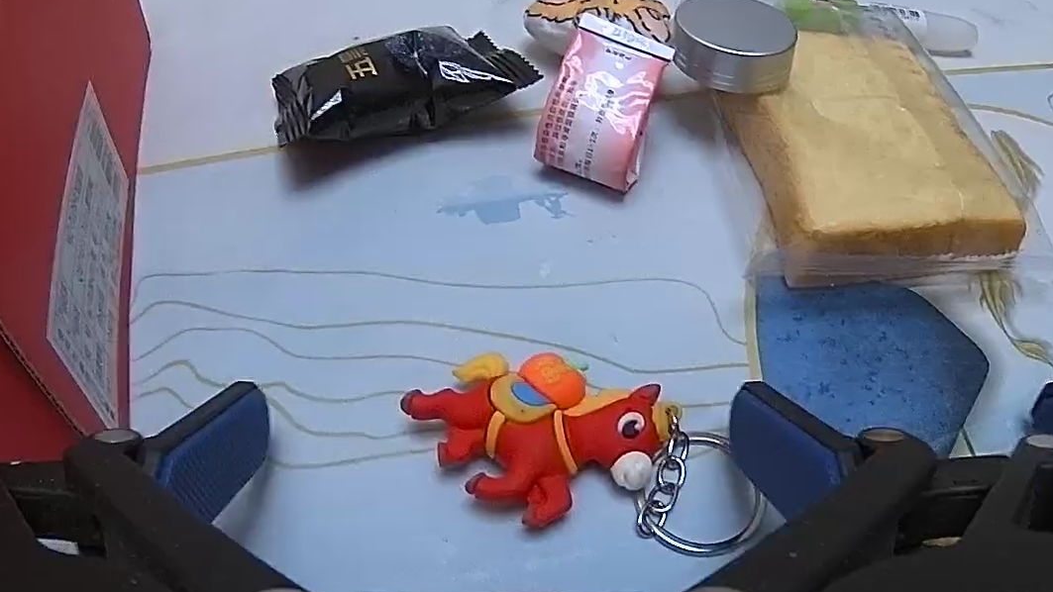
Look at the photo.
If you crop this photo from the top edge downward, is the horse keychain the last of the two to be cut away, compared with the black packet at (410, 81)?
Options: no | yes
yes
In a Cartesian frame with y pointing up over the image, would subtracting the y of the horse keychain from the y of the black packet at (410, 81) give a positive or negative number?
Options: positive | negative
positive
